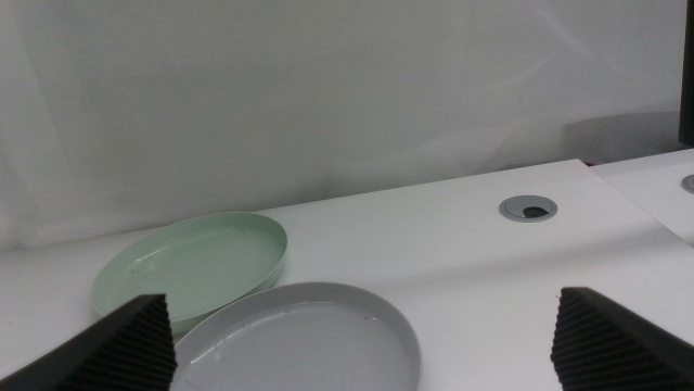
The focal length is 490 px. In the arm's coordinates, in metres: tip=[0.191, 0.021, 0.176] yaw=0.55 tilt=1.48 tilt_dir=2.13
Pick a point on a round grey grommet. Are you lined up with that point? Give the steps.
Round grey grommet: at (524, 207)
Where the gripper would land if it went straight down: below the image
Gap right in the image ≈ 0.166 m
Gap up in the image ≈ 0.379 m
Image right, in the arm's axes = (cos(yaw), sin(yaw)) = (cos(0.55), sin(0.55)) = (0.853, 0.523)
Image up, in the arm's axes = (-sin(yaw), cos(yaw)) = (-0.523, 0.853)
Move = gap right × image right + gap up × image up = 0.166 × (0.853, 0.523) + 0.379 × (-0.523, 0.853) = (-0.057, 0.410) m
Goal = tip + move = (0.191, 0.021) + (-0.057, 0.410) = (0.134, 0.431) m
Length of the move = √((-0.057)² + 0.410²) = 0.414 m
Lined up (within 0.02 m)? 0.414 ≥ 0.02, so no
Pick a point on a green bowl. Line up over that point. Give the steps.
Green bowl: at (208, 261)
Where the gripper would land if it went straight down: below the image
Gap right in the image ≈ -0.174 m
Gap up in the image ≈ 0.346 m
Image right, in the arm's axes = (cos(yaw), sin(yaw)) = (cos(0.55), sin(0.55)) = (0.853, 0.523)
Image up, in the arm's axes = (-sin(yaw), cos(yaw)) = (-0.523, 0.853)
Move = gap right × image right + gap up × image up = -0.174 × (0.853, 0.523) + 0.346 × (-0.523, 0.853) = (-0.329, 0.204) m
Goal = tip + move = (0.191, 0.021) + (-0.329, 0.204) = (-0.138, 0.225) m
Length of the move = √((-0.329)² + 0.204²) = 0.387 m
Already lined up (within 0.02 m)? 0.387 ≥ 0.02, so no
